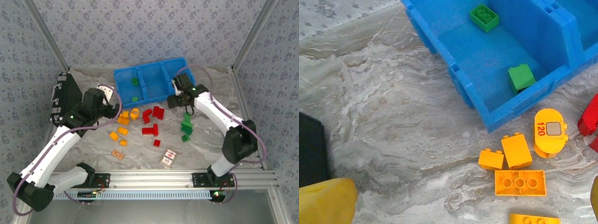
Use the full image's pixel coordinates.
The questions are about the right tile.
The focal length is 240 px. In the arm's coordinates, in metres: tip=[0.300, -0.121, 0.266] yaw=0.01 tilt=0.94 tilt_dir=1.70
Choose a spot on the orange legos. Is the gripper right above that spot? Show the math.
Orange legos: pixel (520, 182)
Going straight down, the gripper lands at: (502, 215)
Gap right in the image ≈ 0.026 m
Gap up in the image ≈ 0.039 m
Image right, in the arm's axes = (cos(yaw), sin(yaw)) = (cos(0.01), sin(0.01)) = (1.000, 0.010)
Image up, in the arm's axes = (-sin(yaw), cos(yaw)) = (-0.010, 1.000)
Move = gap right × image right + gap up × image up = 0.026 × (1.000, 0.010) + 0.039 × (-0.010, 1.000) = (0.026, 0.039) m
New position = tip + move = (0.300, -0.121) + (0.026, 0.039) = (0.326, -0.082) m
Distance to move = √(0.026² + 0.039²) = 0.047 m
Lined up (within 0.02 m)? 0.047 ≥ 0.02, so no
